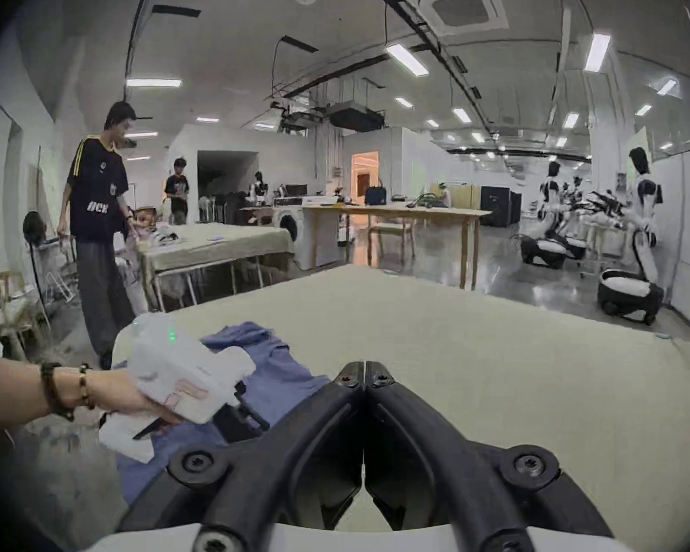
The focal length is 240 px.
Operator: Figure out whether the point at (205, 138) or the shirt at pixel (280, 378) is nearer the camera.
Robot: shirt at pixel (280, 378)
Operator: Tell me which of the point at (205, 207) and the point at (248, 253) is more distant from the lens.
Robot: point at (205, 207)
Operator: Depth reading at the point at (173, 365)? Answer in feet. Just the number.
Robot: 0.7
